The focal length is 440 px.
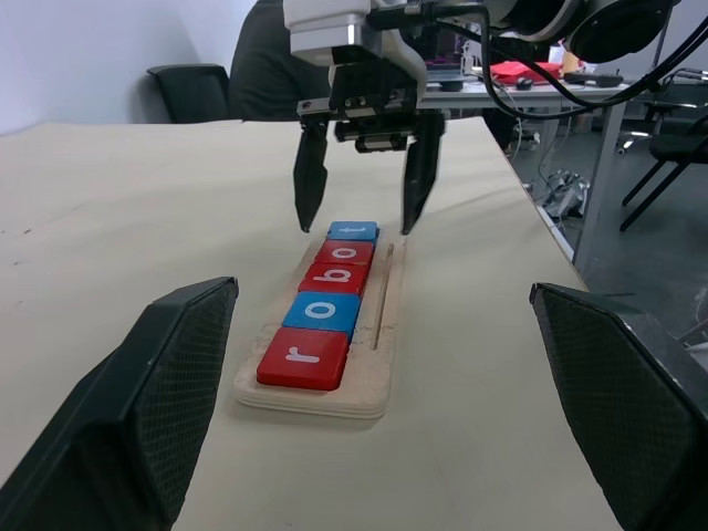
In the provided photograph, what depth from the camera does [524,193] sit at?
1.254ft

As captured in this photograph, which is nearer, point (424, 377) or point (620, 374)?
point (620, 374)

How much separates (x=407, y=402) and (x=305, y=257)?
121 millimetres

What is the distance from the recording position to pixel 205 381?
0.080 metres

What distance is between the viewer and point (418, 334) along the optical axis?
0.205 m

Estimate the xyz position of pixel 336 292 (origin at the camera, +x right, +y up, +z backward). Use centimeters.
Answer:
(-0.8, -1.2, -21.3)

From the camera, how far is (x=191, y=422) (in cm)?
7.3

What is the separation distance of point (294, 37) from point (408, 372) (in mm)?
165

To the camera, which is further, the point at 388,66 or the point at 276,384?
the point at 388,66

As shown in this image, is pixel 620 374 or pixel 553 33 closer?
pixel 620 374

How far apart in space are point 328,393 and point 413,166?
0.147m

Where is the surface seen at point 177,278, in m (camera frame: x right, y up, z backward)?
(-0.105, -0.006, -0.258)

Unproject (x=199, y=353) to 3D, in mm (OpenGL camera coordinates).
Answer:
(-27, -15, -77)

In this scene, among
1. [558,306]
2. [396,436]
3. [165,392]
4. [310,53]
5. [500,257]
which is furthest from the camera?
[500,257]

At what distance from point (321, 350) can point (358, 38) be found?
5.59 inches

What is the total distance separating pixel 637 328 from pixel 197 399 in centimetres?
7.4

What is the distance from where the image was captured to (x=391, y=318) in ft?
0.650

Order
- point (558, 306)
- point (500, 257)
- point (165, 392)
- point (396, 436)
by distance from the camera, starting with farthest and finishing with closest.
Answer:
point (500, 257) > point (396, 436) > point (558, 306) > point (165, 392)

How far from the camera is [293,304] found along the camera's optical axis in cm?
20.2

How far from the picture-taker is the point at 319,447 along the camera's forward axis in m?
0.151

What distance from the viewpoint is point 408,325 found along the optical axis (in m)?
0.211

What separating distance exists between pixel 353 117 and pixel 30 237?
0.265 meters

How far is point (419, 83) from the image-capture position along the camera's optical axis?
252mm
